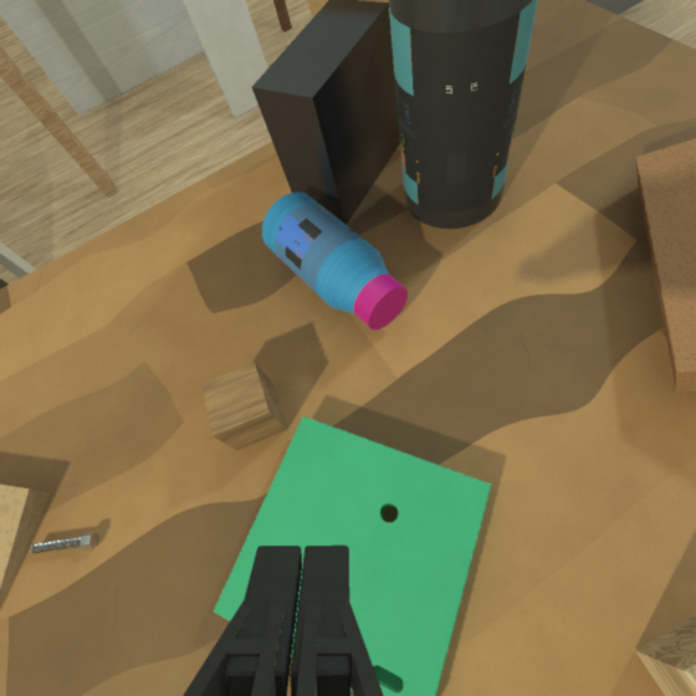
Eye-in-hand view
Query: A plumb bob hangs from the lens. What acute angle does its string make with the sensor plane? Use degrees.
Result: 61
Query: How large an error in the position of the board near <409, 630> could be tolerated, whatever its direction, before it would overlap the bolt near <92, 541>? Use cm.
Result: 8
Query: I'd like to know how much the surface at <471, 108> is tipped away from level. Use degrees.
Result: 90
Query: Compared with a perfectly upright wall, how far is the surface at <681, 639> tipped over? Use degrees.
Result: 0
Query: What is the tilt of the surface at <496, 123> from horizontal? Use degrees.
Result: 90
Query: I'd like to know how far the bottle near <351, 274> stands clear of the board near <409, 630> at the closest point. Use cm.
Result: 6
